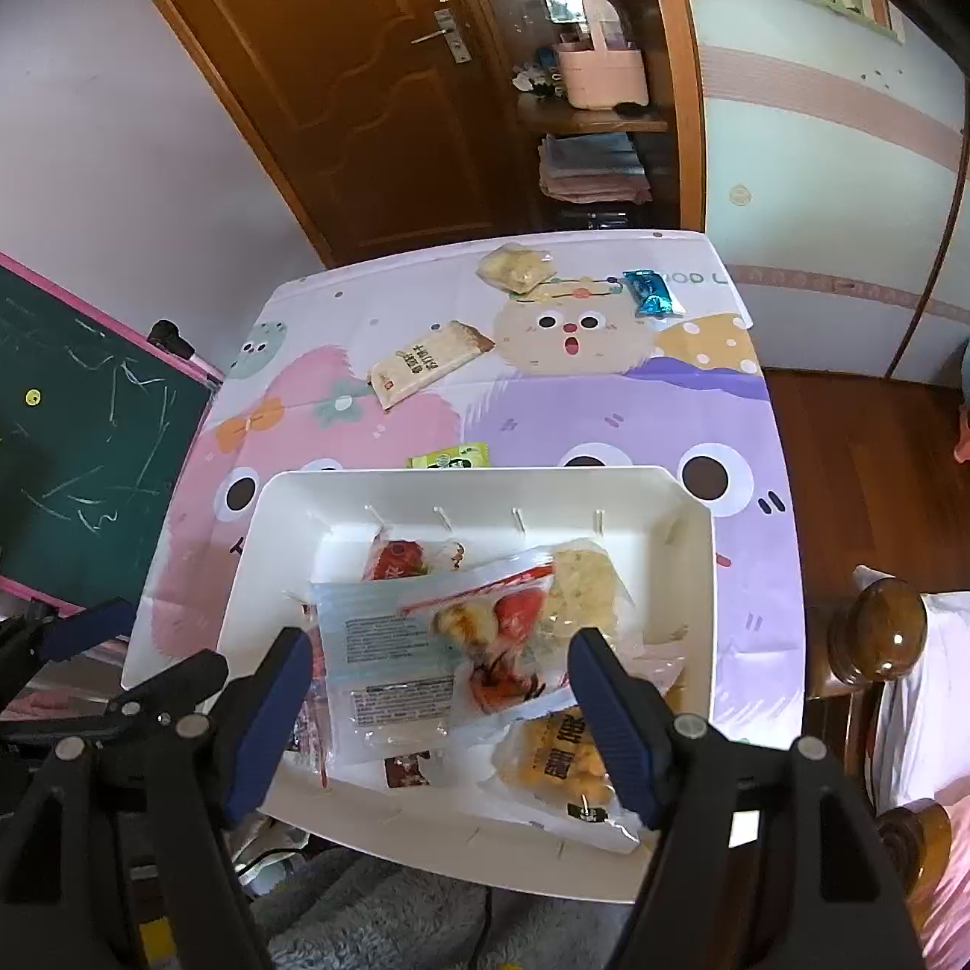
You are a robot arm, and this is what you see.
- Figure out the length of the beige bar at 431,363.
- approximately 12.6 centimeters
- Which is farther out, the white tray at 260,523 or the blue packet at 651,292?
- the blue packet
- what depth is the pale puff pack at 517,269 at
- approximately 45.7 centimeters
